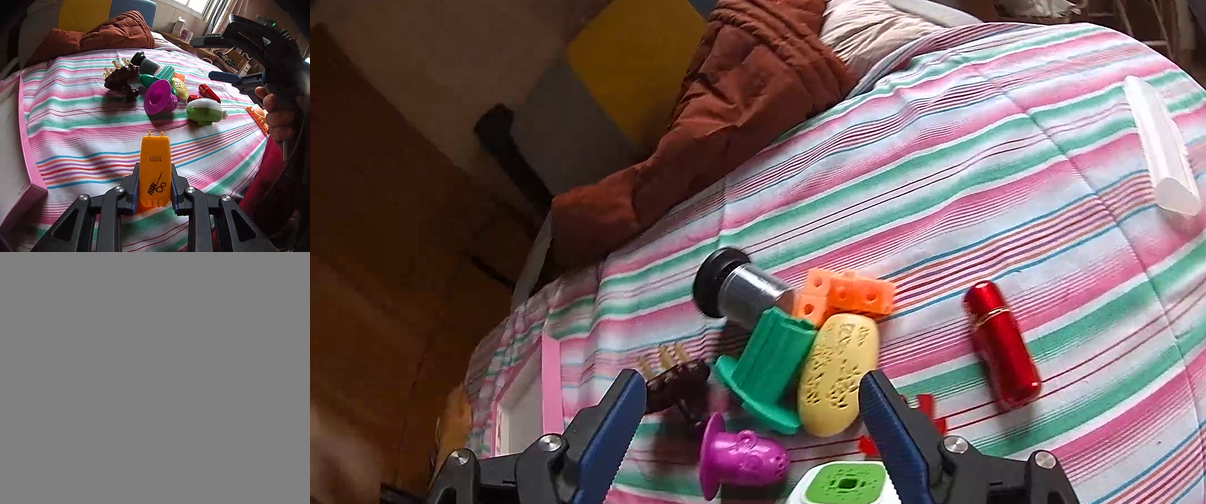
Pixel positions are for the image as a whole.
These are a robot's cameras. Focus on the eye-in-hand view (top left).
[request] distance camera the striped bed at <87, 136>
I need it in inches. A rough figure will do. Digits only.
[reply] 5
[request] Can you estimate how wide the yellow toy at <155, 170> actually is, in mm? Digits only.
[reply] 25
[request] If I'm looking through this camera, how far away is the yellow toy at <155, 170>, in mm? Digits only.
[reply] 91
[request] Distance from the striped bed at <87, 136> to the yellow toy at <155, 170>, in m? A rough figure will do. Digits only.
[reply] 0.09
